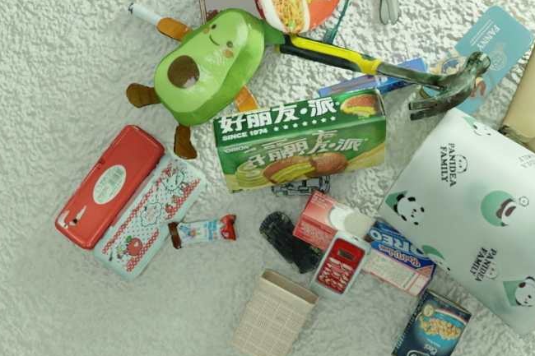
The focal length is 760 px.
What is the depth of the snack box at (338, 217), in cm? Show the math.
Edges: (301, 211), (431, 276)
Physical size parallel to the image plane ≈ 21.0 cm
Size in the image = √((431 − 301)² + (276 − 211)²) = 145 px
Depth = focal length × physical size / size in the image = 760 × 21.0 / 145 = 110.1 cm
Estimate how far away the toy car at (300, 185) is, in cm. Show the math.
Edges: (272, 192), (330, 183)
Physical size parallel to the image plane ≈ 8.8 cm
Size in the image = √((330 − 272)² + (192 − 183)²) = 59 px
Depth = focal length × physical size / size in the image = 760 × 8.8 / 59 = 113.4 cm
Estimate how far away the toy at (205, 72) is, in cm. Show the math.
Edges: (128, 98), (284, 37)
Physical size parallel to the image plane ≈ 24.8 cm
Size in the image = √((284 − 128)² + (98 − 37)²) = 168 px
Depth = focal length × physical size / size in the image = 760 × 24.8 / 168 = 112.2 cm
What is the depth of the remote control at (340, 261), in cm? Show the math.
Edges: (356, 237), (324, 296)
Physical size parallel to the image plane ≈ 9.7 cm
Size in the image = √((356 − 324)² + (296 − 237)²) = 67 px
Depth = focal length × physical size / size in the image = 760 × 9.7 / 67 = 110.0 cm
